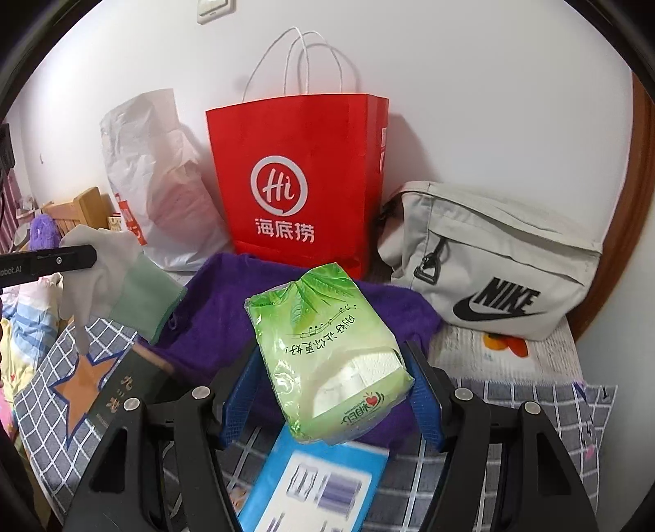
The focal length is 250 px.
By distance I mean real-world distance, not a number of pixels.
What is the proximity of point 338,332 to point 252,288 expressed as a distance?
0.304 m

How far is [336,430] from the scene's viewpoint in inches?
3.17

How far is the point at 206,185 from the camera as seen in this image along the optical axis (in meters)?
0.444

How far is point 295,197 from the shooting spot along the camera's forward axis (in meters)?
0.308

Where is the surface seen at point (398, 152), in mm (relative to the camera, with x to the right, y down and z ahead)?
(100, -192, 343)

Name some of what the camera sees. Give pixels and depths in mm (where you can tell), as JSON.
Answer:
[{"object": "green cuff", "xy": [149, 294], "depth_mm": 181}, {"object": "blue box", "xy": [315, 487], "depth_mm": 137}, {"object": "red Haidilao paper bag", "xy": [299, 180], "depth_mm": 291}, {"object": "grey Nike bag", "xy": [495, 262], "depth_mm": 257}, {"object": "dark book", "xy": [123, 397]}, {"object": "purple towel", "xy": [229, 311], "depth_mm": 344}]

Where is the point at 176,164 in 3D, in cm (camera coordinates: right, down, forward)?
(-24.6, -17.9, 31.1)

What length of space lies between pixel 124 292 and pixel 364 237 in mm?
285

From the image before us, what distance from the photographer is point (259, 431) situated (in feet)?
0.720

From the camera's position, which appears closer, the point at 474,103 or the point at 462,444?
the point at 462,444

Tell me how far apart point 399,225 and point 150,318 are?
1.062ft

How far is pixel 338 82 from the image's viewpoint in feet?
0.967

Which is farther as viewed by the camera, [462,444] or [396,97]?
[396,97]

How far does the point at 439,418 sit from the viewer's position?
0.063m

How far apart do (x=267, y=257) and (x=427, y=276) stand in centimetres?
24.2

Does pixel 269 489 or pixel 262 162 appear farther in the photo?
pixel 262 162

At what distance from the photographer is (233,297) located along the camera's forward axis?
36.2 centimetres

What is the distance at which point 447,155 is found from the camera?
321 millimetres
